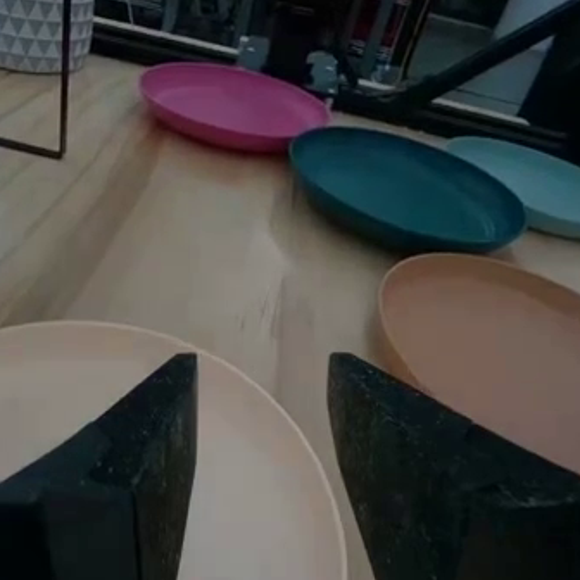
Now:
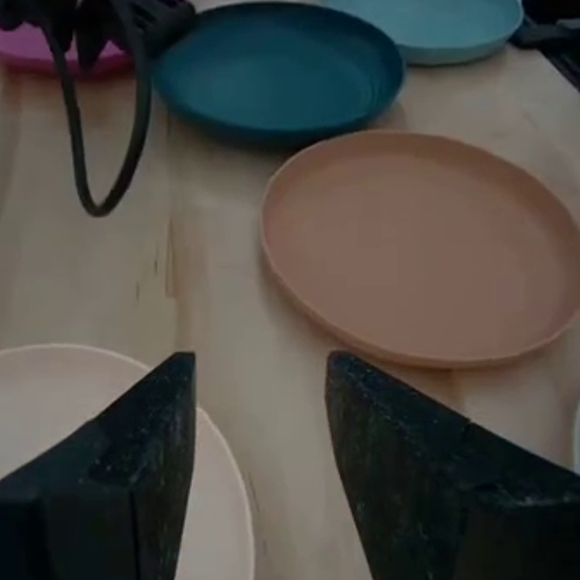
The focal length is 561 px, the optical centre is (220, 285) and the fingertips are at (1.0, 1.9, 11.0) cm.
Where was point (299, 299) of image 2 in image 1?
[411, 371]
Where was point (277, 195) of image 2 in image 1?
[394, 284]
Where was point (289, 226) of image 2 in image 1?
[404, 313]
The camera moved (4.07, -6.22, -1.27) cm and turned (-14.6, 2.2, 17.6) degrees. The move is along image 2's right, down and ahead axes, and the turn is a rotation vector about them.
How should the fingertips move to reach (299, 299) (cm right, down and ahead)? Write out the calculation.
Match in image 1: (411, 371)
Lens distortion: small
With the camera's turn undone = (411, 371) rotated by (14.6, -2.2, -17.6) degrees = (384, 171)
Disparity in y = 171 - 299 = -128 px
Pixels from centre = 171 - 285 = -114 px
Depth = (focal length · move down - pixels from centre · move ahead) / disparity = (561 · (-6.22) - (-114) · (-1.27)) / (-128) = (-3489.42 - 144.78) / (-128) = -3634.2 / (-128) = 28.4 cm
Right of the camera = (x - centre x) · depth / focal length = (299 - 220) · 28.4 / 561 = 4.0 cm
Down from the camera = (y - centre y) · depth / focal length = (299 - 285) · 28.4 / 561 = 0.7 cm
Offset = (right, down, depth) - fingertips = (4.0, 0.7, 28.4) - (1.0, 1.9, 11.0) = (3.0, -1.2, 17.4) cm
Between the fingers? no
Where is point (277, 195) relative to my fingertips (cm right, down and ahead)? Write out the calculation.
Match in image 1: (394, 284)
Lens distortion: small
With the camera's turn undone = (394, 284) rotated by (14.6, -2.2, -17.6) degrees = (347, 89)
Disparity in y = 89 - 195 = -106 px
Pixels from centre = 89 - 285 = -196 px
Depth = (focal length · move down - pixels from centre · move ahead) / disparity = (561 · (-6.22) - (-196) · (-1.27)) / (-106) = (-3489.42 - 248.92) / (-106) = -3738.34 / (-106) = 35.3 cm
Right of the camera = (x - centre x) · depth / focal length = (277 - 220) · 35.3 / 561 = 3.6 cm
Down from the camera = (y - centre y) · depth / focal length = (195 - 285) · 35.3 / 561 = -5.7 cm
Offset = (right, down, depth) - fingertips = (3.6, -5.7, 35.3) - (1.0, 1.9, 11.0) = (2.6, -7.6, 24.3) cm
Between the fingers? no
